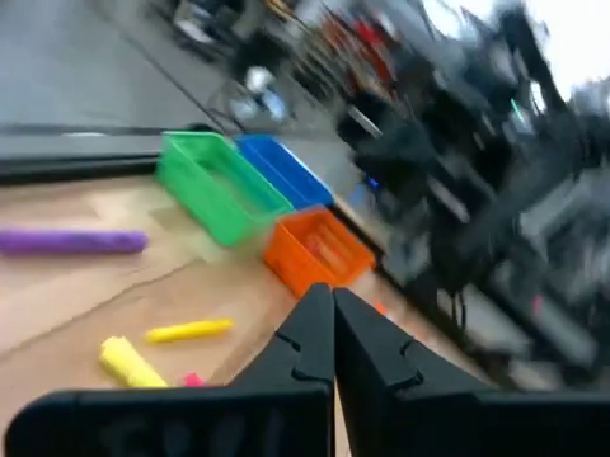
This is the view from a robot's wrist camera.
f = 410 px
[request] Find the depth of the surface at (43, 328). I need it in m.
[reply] 0.270
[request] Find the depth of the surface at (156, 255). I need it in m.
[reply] 0.391
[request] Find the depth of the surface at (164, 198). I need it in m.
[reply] 0.467
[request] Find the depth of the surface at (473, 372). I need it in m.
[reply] 0.633
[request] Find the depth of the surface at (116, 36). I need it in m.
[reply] 3.038
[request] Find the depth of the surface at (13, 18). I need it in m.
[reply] 2.303
